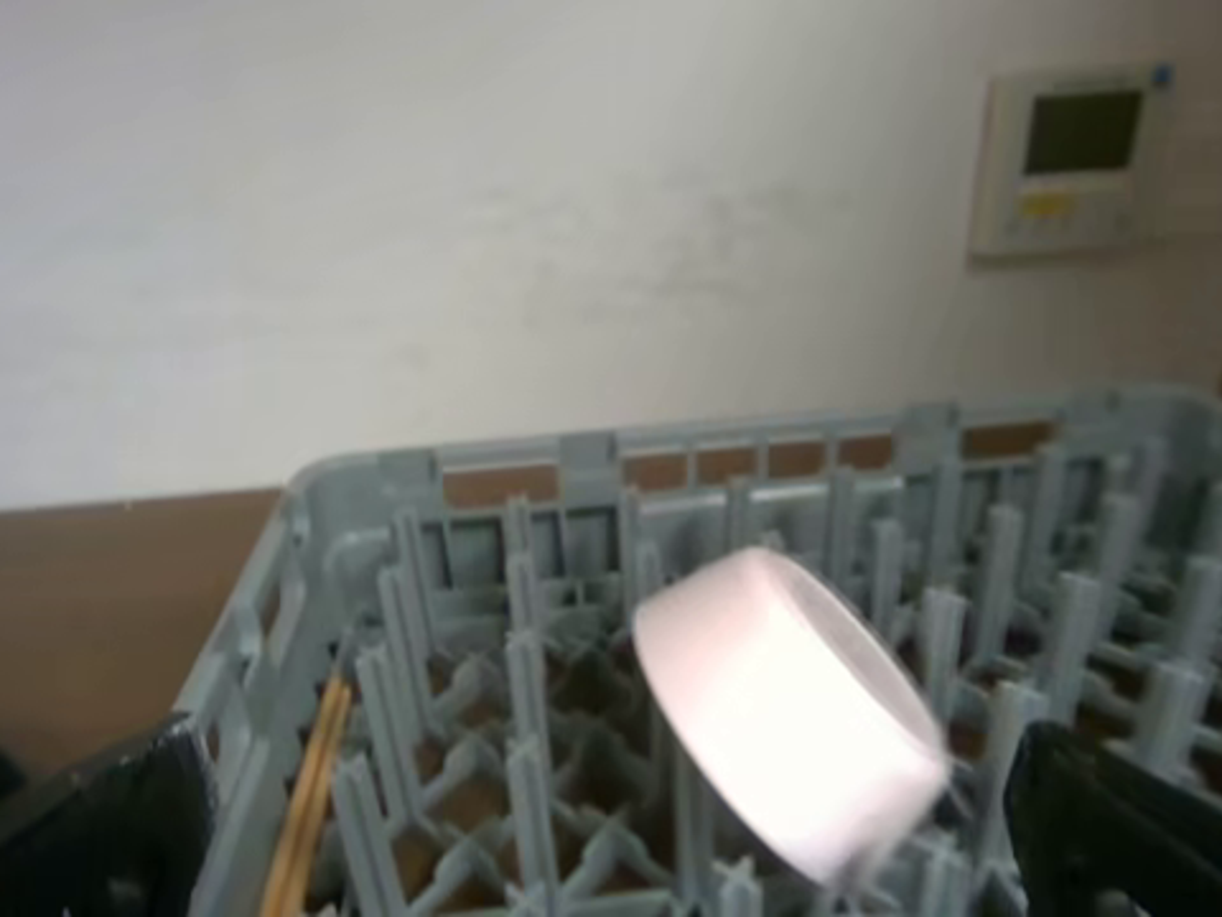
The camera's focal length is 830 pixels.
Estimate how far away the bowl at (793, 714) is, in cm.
24.7
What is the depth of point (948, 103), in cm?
57.6
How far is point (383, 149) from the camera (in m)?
0.554
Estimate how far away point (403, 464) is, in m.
0.438
